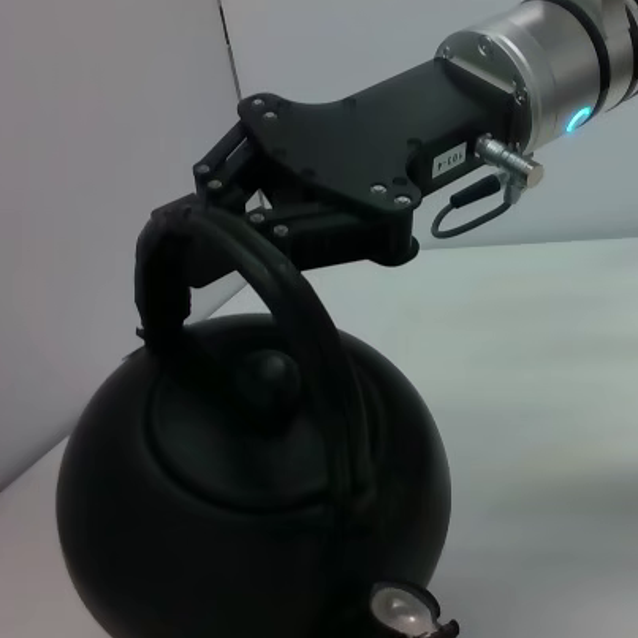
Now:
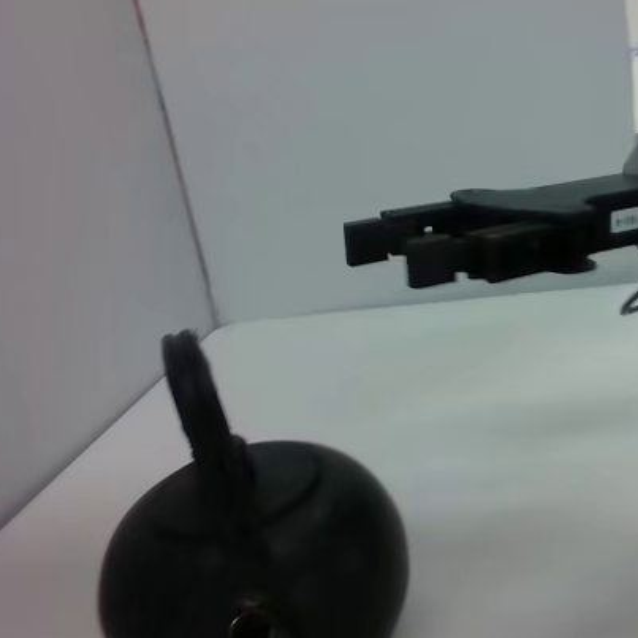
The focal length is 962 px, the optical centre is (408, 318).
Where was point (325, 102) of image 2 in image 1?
[390, 38]
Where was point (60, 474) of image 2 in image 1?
hidden
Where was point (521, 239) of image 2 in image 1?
moved
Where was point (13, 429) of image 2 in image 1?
[77, 344]
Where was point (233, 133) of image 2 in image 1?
[297, 68]
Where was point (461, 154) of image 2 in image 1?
hidden
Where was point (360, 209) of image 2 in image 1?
hidden
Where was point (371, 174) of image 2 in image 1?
hidden
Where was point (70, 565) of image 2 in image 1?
hidden
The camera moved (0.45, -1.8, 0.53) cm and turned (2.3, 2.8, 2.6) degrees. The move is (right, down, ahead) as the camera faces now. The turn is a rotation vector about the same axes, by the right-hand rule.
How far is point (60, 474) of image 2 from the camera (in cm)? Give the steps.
Same point in image 1: hidden, so can't triangulate
Depth ~ 66.6 cm
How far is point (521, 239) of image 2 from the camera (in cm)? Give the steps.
Same point in image 1: it moved, so can't triangulate
Depth ~ 38.3 cm
